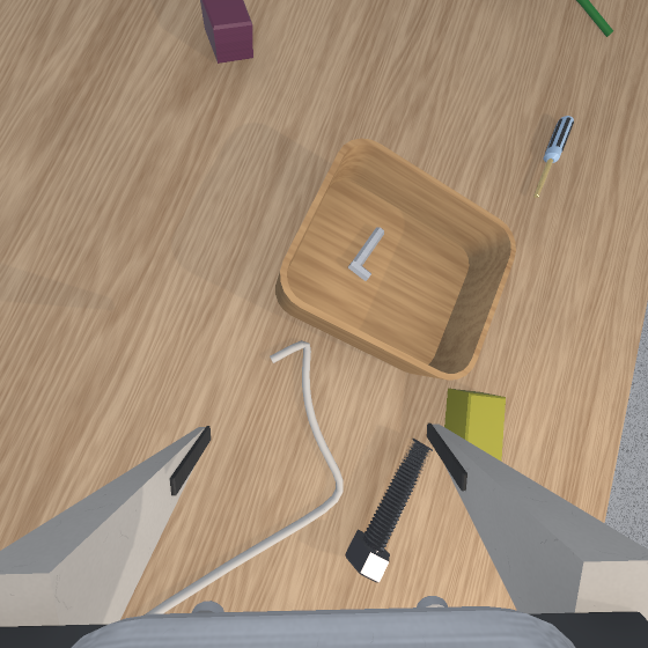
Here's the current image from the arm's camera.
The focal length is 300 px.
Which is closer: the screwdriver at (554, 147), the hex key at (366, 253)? the hex key
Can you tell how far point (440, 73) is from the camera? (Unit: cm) 25.8 centimeters
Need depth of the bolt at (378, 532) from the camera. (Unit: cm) 19.9 centimeters
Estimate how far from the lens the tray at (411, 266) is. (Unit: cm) 23.5 centimeters
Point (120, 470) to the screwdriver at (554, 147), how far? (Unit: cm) 41.2 centimeters
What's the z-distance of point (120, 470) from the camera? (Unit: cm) 18.6 centimeters
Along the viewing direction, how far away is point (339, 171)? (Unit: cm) 21.0 centimeters
